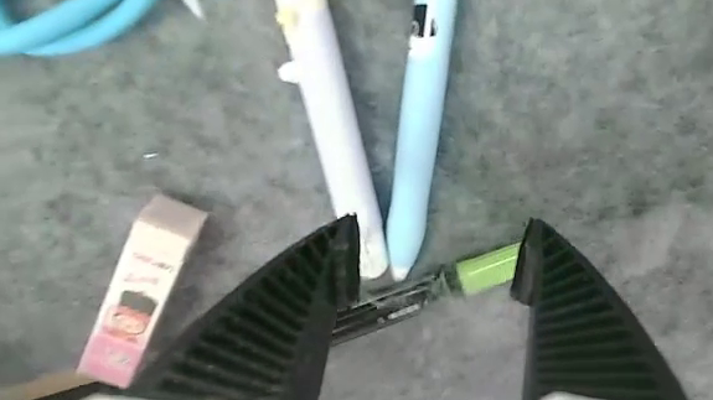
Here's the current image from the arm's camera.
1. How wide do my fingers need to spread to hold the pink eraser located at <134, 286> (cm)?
1.6 cm
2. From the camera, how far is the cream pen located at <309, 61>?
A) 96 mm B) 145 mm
B) 145 mm
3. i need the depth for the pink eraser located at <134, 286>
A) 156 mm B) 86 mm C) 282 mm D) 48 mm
A) 156 mm
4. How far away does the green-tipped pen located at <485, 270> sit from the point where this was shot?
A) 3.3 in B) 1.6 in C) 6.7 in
C) 6.7 in
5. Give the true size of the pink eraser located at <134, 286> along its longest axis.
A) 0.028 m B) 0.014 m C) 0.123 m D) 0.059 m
D) 0.059 m
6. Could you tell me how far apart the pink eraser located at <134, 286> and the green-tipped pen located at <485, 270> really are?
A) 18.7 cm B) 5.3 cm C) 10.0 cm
C) 10.0 cm
